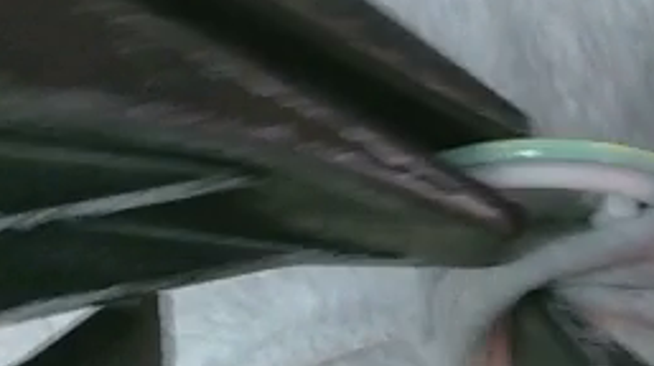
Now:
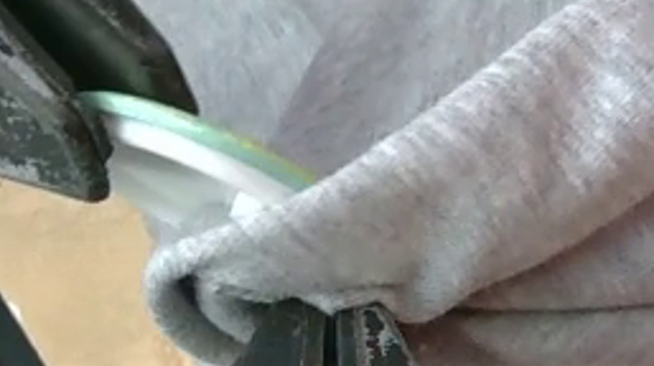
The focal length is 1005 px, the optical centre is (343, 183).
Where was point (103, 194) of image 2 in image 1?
moved
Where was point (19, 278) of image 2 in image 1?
out of view
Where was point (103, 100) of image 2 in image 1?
moved
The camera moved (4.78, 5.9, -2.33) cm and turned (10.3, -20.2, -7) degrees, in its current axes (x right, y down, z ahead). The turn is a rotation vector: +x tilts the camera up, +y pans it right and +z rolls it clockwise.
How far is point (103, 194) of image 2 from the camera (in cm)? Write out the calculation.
In image 1: it moved, so can't triangulate
Depth ~ 13.9 cm
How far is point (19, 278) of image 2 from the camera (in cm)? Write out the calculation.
In image 1: out of view, so can't triangulate
Depth ~ 40.2 cm
